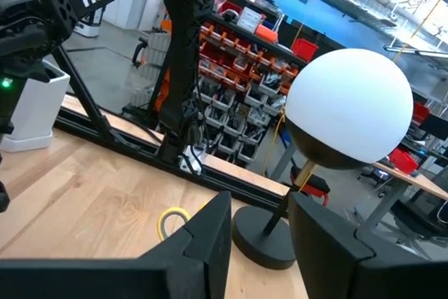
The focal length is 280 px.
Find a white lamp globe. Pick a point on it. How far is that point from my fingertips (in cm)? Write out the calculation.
Where the fingertips would meet: at (258, 202), depth ~ 10.9 cm
White lamp globe: at (348, 105), depth ~ 39.8 cm
Forward = object depth - fingertip depth = 39.8 - 10.9 = 28.9 cm
Right of the fingertips ~ 16.0 cm
Down from the fingertips ~ -9.1 cm
Total distance = sqrt(forward**2 + right**2 + down**2) = sqrt(28.9**2 + 16.0**2 + (-9.1)**2) = 34.3 cm
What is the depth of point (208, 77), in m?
2.184
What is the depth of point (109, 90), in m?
3.136
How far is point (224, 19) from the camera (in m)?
2.005
